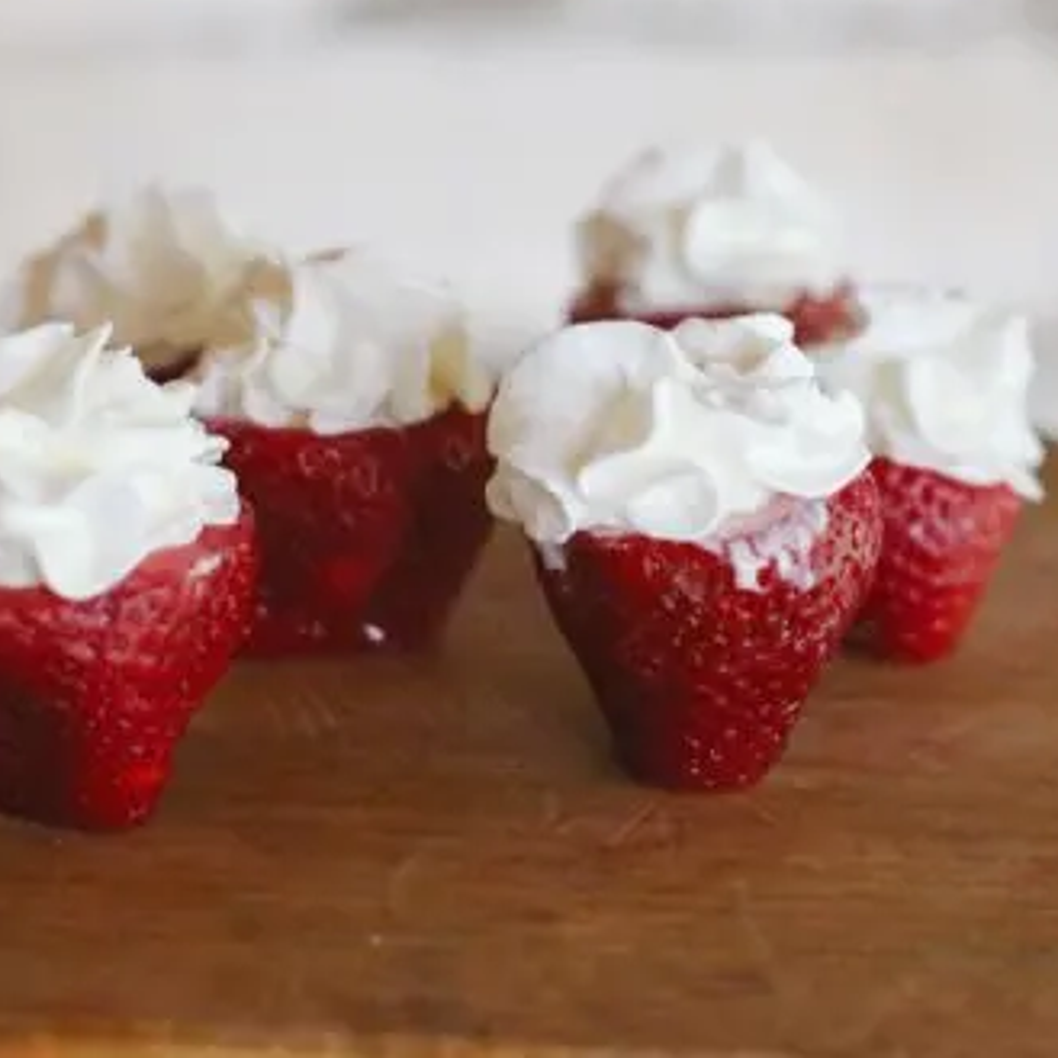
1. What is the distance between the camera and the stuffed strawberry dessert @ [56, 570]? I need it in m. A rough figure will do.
0.41 m
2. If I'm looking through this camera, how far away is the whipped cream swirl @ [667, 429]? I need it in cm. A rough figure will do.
42 cm
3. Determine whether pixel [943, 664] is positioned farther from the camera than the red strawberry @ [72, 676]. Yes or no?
Yes
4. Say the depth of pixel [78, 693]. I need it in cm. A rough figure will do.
41 cm
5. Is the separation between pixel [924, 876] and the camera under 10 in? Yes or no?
No
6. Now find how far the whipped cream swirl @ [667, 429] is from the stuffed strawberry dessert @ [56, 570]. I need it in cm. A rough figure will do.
6 cm
